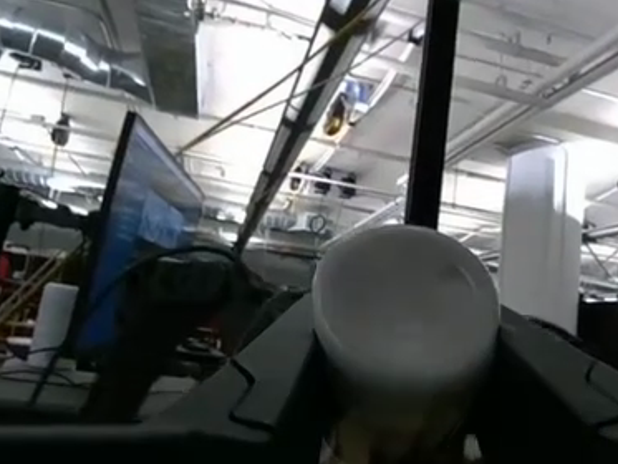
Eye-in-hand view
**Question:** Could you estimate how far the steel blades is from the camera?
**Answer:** I can't tell, because I don't see any steel blades.

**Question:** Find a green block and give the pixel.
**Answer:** This image doesn't seem to have a green block in it.

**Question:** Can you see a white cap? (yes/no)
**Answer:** Yes

